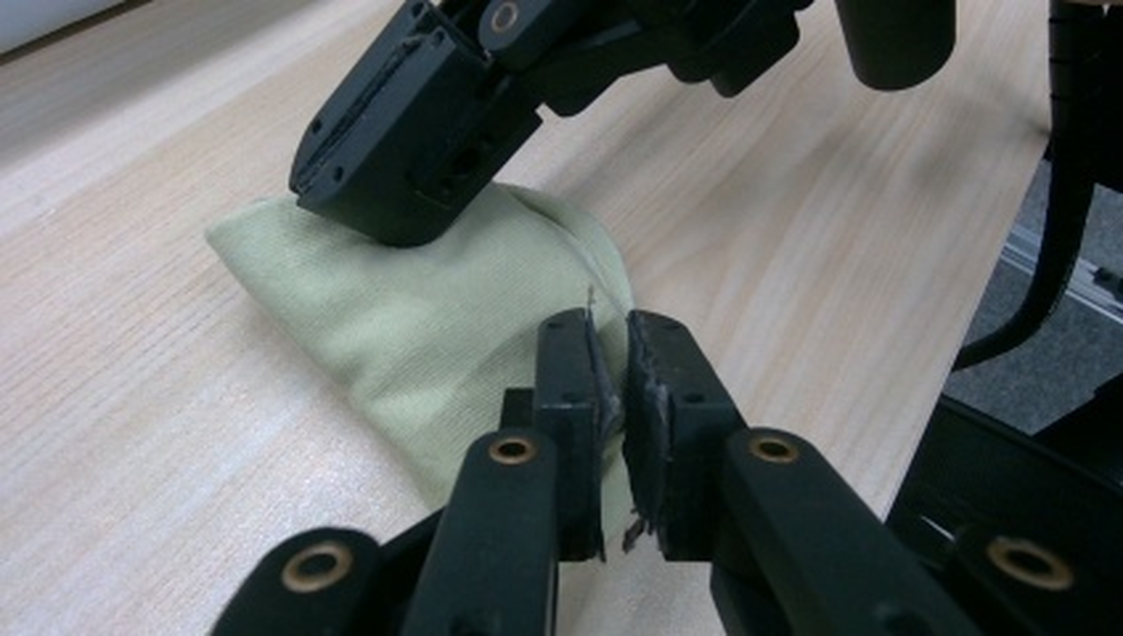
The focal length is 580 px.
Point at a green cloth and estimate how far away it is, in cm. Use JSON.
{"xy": [438, 311], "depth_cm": 9.4}
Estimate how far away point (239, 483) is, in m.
0.111
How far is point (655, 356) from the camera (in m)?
0.085
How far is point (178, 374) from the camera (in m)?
0.119
